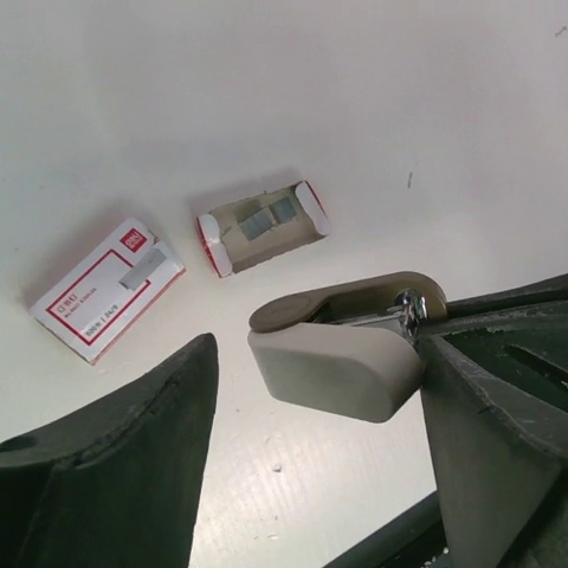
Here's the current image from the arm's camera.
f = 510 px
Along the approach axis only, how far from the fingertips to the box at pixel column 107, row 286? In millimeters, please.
77

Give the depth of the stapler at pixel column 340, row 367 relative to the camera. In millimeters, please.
141

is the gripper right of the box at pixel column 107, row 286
yes

